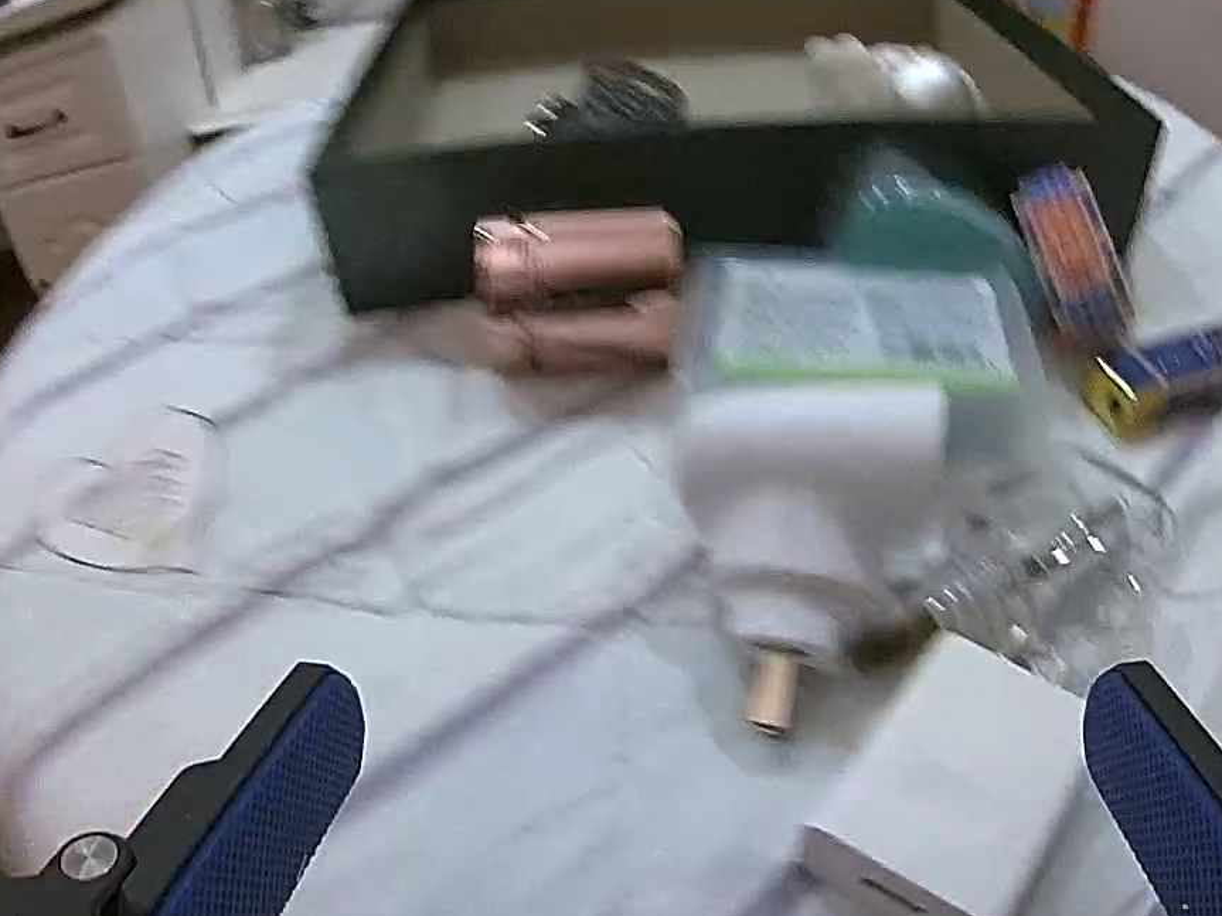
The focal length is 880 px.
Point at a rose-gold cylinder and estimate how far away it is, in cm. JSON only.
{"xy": [591, 249], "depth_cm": 22.4}
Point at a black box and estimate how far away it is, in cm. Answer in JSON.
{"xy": [425, 153], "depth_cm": 23.2}
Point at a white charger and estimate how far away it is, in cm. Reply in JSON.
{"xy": [936, 831], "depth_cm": 13.0}
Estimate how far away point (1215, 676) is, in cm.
16.6
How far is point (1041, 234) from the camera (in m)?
0.231
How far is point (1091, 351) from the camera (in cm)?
25.2
